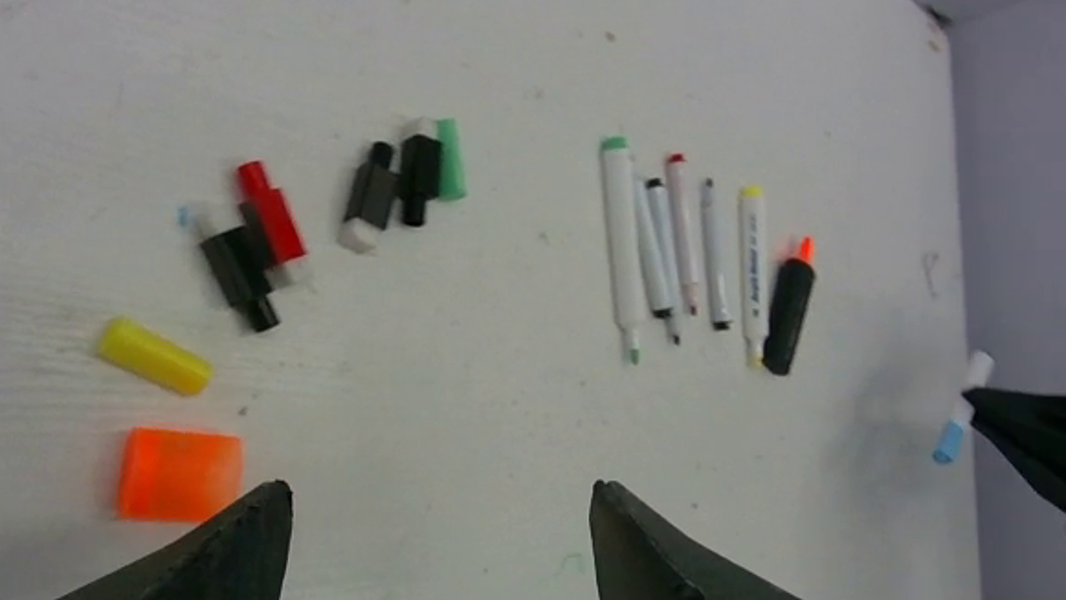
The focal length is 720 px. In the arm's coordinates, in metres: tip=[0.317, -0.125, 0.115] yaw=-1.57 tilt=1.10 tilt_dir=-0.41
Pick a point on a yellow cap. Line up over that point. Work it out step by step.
Yellow cap: pixel (125, 344)
Where the gripper would land: (257, 476)
Error right in the image ≈ -0.044 m
Error up in the image ≈ 0.038 m
Image right, in the arm's axes = (cos(yaw), sin(yaw)) = (cos(-1.57), sin(-1.57)) = (0.001, -1.000)
Image up, in the arm's axes = (-sin(yaw), cos(yaw)) = (1.000, 0.001)
Move = error right × image right + error up × image up = -0.044 × (0.001, -1.000) + 0.038 × (1.000, 0.001) = (0.038, 0.044) m
Goal = tip + move = (0.317, -0.125) + (0.038, 0.044) = (0.355, -0.081) m
Length of the move = √(0.038² + 0.044²) = 0.058 m
Lined up already (within 0.02 m)? 0.058 ≥ 0.02, so no
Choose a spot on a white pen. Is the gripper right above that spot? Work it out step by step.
White pen: pixel (615, 147)
Where the gripper would land: (257, 476)
Error right in the image ≈ 0.169 m
Error up in the image ≈ 0.157 m
Image right, in the arm's axes = (cos(yaw), sin(yaw)) = (cos(-1.57), sin(-1.57)) = (0.001, -1.000)
Image up, in the arm's axes = (-sin(yaw), cos(yaw)) = (1.000, 0.001)
Move = error right × image right + error up × image up = 0.169 × (0.001, -1.000) + 0.157 × (1.000, 0.001) = (0.157, -0.169) m
Goal = tip + move = (0.317, -0.125) + (0.157, -0.169) = (0.474, -0.294) m
Length of the move = √(0.157² + (-0.169)²) = 0.231 m
Lined up (within 0.02 m)? 0.231 ≥ 0.02, so no
